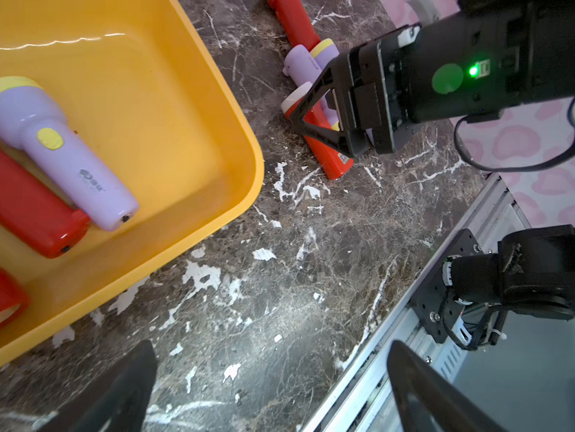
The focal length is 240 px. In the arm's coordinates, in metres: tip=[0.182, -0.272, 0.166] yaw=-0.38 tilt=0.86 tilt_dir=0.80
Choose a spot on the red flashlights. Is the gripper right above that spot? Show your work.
Red flashlights: at (7, 187)
Going straight down, the gripper lands at: (206, 319)
Offset right in the picture ~ -0.148 m
Offset up in the picture ~ 0.086 m
Picture right, in the arm's axes = (cos(yaw), sin(yaw)) = (cos(-0.38), sin(-0.38)) = (0.929, -0.371)
Picture up, in the arm's axes = (-sin(yaw), cos(yaw)) = (0.371, 0.929)
Move = offset right * picture right + offset up * picture up = -0.148 * (0.929, -0.371) + 0.086 * (0.371, 0.929) = (-0.106, 0.135) m
Goal = tip + move = (0.182, -0.272) + (-0.106, 0.135) = (0.076, -0.137) m
Length of the move = sqrt((-0.106)**2 + 0.135**2) = 0.172 m
Lined up (within 0.02 m)? 0.172 >= 0.02, so no
